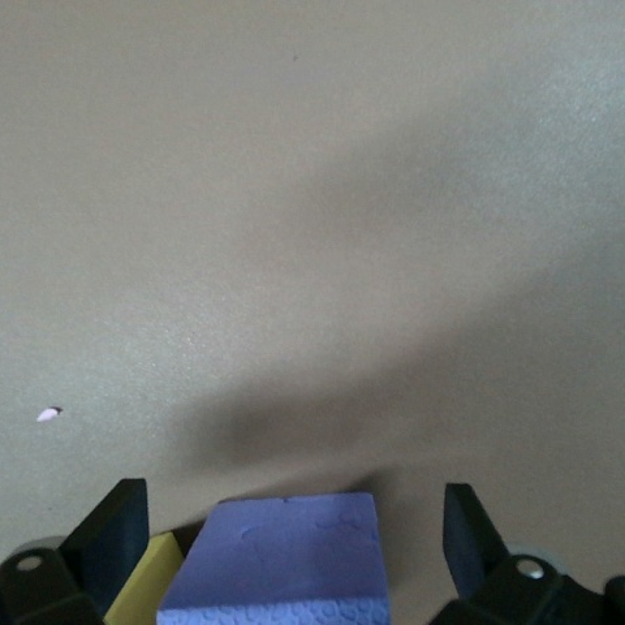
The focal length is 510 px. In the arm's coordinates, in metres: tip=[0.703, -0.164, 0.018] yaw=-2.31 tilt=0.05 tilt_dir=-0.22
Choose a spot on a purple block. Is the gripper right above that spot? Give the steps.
Purple block: pixel (300, 559)
Where the gripper would land: (301, 483)
Error right in the image ≈ 0.002 m
Error up in the image ≈ -0.006 m
Image right, in the arm's axes = (cos(yaw), sin(yaw)) = (cos(-2.31), sin(-2.31)) = (-0.674, -0.739)
Image up, in the arm's axes = (-sin(yaw), cos(yaw)) = (0.739, -0.674)
Move = error right × image right + error up × image up = 0.002 × (-0.674, -0.739) + (-0.006) × (0.739, -0.674) = (-0.006, 0.003) m
New position = tip + move = (0.703, -0.164) + (-0.006, 0.003) = (0.697, -0.161) m
Distance to move = √((-0.006)² + 0.003²) = 0.007 m
Lined up (within 0.02 m)? 0.007 < 0.02, so yes
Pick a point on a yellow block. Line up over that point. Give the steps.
Yellow block: pixel (137, 602)
Where the gripper would land: (301, 483)
Error right in the image ≈ -0.049 m
Error up in the image ≈ -0.023 m
Image right, in the arm's axes = (cos(yaw), sin(yaw)) = (cos(-2.31), sin(-2.31)) = (-0.674, -0.739)
Image up, in the arm's axes = (-sin(yaw), cos(yaw)) = (0.739, -0.674)
Move = error right × image right + error up × image up = -0.049 × (-0.674, -0.739) + (-0.023) × (0.739, -0.674) = (0.016, 0.052) m
New position = tip + move = (0.703, -0.164) + (0.016, 0.052) = (0.719, -0.112) m
Distance to move = √(0.016² + 0.052²) = 0.054 m
Lined up to begin with (within 0.02 m)? 0.054 ≥ 0.02, so no
